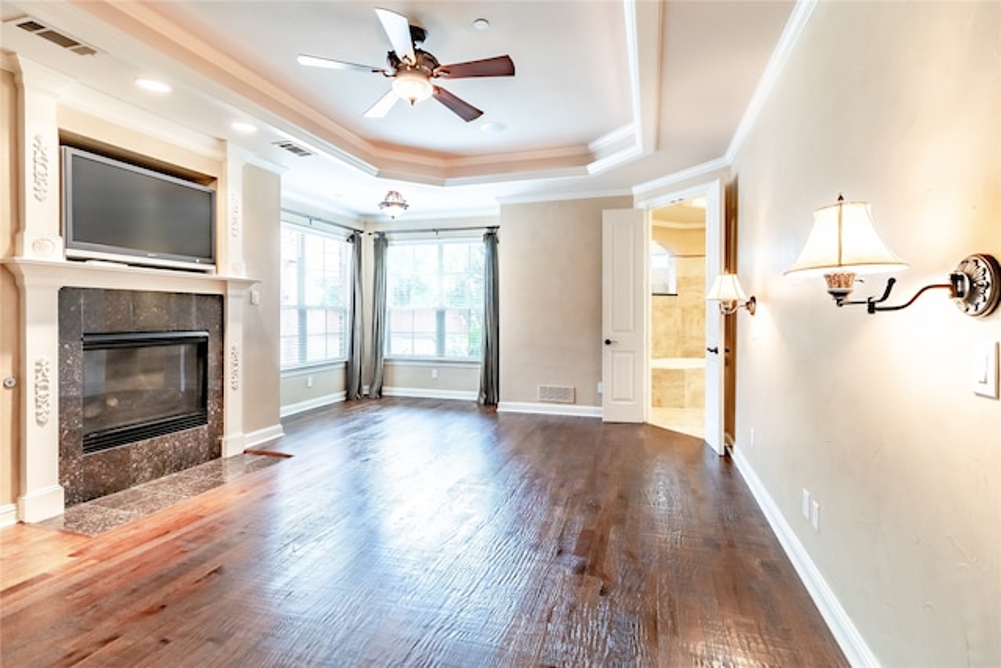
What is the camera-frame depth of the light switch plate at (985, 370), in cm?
110.7
